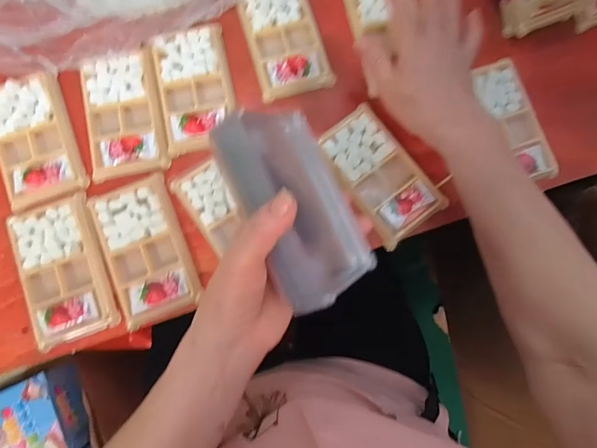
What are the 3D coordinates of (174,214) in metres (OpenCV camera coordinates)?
(-0.127, -0.010, 0.371)

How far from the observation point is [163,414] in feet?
0.857

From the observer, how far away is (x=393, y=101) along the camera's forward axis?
1.111ft

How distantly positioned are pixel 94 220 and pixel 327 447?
29.2cm

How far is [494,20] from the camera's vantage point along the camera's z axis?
0.420m

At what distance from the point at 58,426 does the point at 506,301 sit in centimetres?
69.0

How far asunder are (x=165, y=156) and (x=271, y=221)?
0.680 feet

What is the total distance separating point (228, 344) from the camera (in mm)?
263

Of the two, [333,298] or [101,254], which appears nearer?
[333,298]

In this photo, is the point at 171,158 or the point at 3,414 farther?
the point at 3,414

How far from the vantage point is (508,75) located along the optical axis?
399mm

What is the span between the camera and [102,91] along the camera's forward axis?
371 mm

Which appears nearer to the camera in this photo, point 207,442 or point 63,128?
point 207,442

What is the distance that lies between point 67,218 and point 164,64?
189mm

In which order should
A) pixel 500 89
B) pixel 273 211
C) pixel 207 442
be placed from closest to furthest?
1. pixel 273 211
2. pixel 207 442
3. pixel 500 89

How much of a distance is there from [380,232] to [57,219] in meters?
0.324

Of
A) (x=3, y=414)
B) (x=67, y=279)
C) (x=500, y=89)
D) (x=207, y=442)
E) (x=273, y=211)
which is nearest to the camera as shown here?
(x=273, y=211)

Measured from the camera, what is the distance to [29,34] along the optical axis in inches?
12.79

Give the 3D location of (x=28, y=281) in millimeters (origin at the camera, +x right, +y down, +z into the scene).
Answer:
(-267, 57, 354)

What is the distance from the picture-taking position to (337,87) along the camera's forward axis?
0.400 metres

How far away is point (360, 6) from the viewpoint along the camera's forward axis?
1.311ft

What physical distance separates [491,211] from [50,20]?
0.435 m

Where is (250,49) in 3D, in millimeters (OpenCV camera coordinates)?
(-54, -194, 398)
